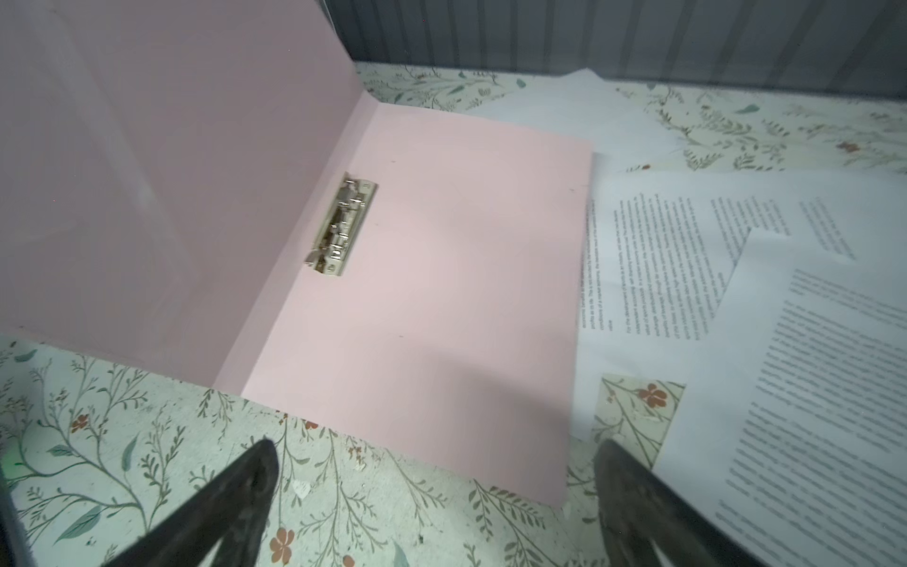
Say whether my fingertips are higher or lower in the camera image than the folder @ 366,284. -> lower
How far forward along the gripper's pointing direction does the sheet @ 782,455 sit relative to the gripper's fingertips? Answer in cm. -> 5.8 cm
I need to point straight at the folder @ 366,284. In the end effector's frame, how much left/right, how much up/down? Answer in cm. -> 5.4 cm left, 3.3 cm down
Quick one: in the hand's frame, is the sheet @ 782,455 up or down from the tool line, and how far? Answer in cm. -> 8.5 cm down
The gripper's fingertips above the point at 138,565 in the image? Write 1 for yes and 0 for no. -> 1
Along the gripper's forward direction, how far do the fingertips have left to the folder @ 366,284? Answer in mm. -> 163 mm
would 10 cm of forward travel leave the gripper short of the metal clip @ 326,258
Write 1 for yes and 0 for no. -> 1
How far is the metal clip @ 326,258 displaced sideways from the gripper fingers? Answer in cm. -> 9.0 cm left
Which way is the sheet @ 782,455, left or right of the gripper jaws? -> right
